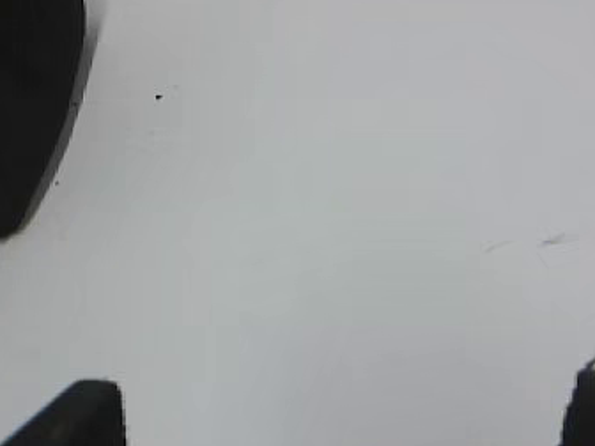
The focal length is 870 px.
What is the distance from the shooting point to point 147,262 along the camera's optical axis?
15.81 inches

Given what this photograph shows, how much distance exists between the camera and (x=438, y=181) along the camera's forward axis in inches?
16.57

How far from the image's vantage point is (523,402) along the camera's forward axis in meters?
0.346

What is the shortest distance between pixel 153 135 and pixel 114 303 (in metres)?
0.101

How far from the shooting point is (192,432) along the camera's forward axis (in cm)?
34.9

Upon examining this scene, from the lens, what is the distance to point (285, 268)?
0.395 meters

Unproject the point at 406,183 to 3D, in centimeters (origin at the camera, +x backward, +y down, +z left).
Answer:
(-42.1, -1.9, -5.3)

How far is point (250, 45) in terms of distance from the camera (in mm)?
490

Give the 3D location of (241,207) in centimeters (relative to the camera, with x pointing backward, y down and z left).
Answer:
(-41.8, -0.7, 2.6)

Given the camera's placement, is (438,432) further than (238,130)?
No

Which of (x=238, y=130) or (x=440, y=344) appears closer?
(x=440, y=344)

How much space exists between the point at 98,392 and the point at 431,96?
1.209 feet

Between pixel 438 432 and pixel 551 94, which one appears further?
pixel 551 94

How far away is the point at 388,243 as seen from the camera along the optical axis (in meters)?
0.399

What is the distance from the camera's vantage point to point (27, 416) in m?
0.358

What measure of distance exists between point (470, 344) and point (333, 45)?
200mm

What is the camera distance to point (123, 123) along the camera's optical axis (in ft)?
1.501

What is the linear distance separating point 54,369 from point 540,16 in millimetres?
321

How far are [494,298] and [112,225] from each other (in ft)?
0.593

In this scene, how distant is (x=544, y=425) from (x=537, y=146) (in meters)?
0.153

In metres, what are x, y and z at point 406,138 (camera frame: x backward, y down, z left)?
(-0.439, -0.043, -0.055)
